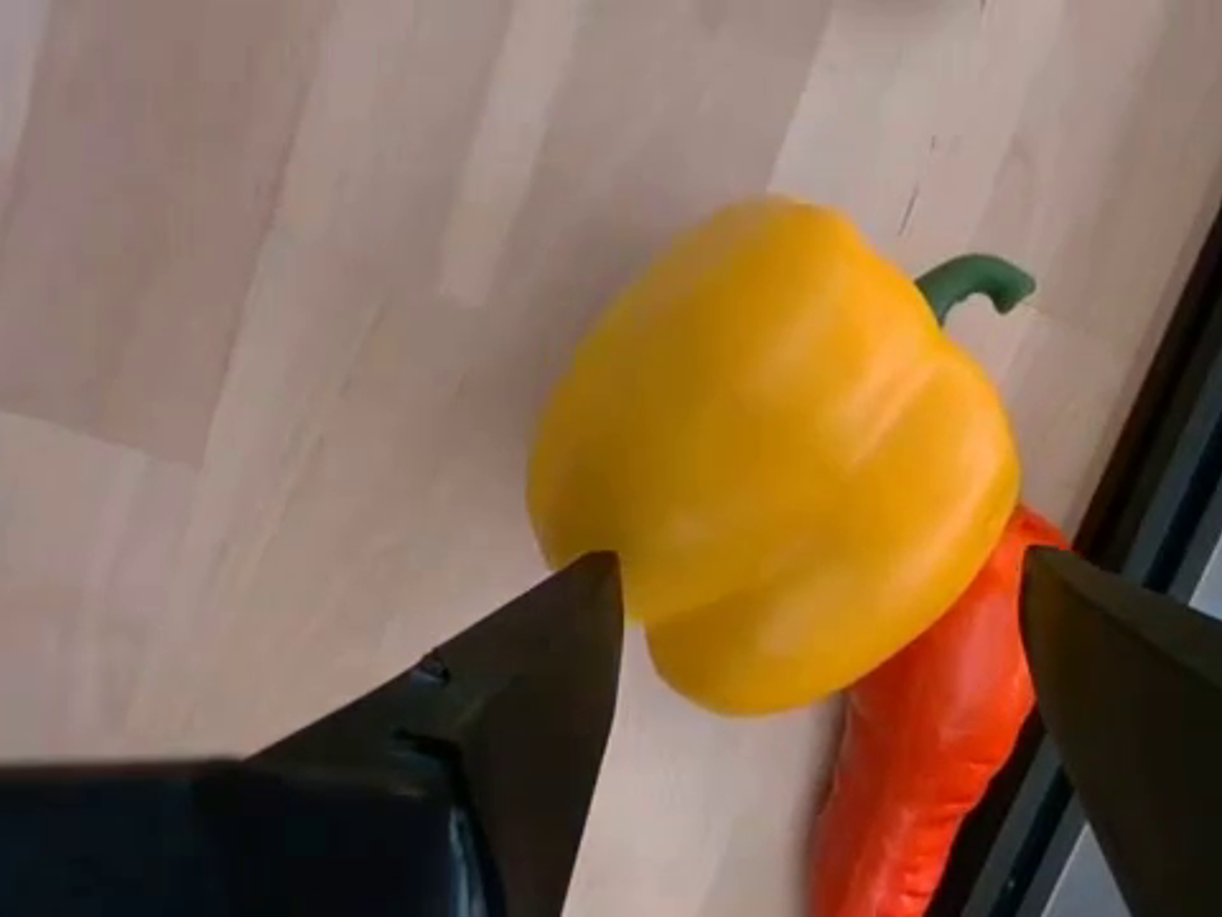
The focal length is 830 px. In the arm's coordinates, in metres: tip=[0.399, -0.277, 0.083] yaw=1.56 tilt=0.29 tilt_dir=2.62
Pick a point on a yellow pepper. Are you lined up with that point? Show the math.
Yellow pepper: pixel (772, 485)
Where the gripper would land: (790, 581)
Gap right in the picture ≈ -0.003 m
Gap up in the picture ≈ 0.015 m
Picture right, in the arm's axes = (cos(yaw), sin(yaw)) = (cos(1.56), sin(1.56)) = (0.011, 1.000)
Picture up, in the arm's axes = (-sin(yaw), cos(yaw)) = (-1.000, 0.011)
Move = gap right * picture right + gap up * picture up = -0.003 * (0.011, 1.000) + 0.015 * (-1.000, 0.011) = (-0.015, -0.003) m
Goal = tip + move = (0.399, -0.277) + (-0.015, -0.003) = (0.384, -0.280) m
Distance to move = sqrt((-0.015)^2 + (-0.003)^2) = 0.015 m
Lined up (within 0.02 m)? 0.015 < 0.02, so yes
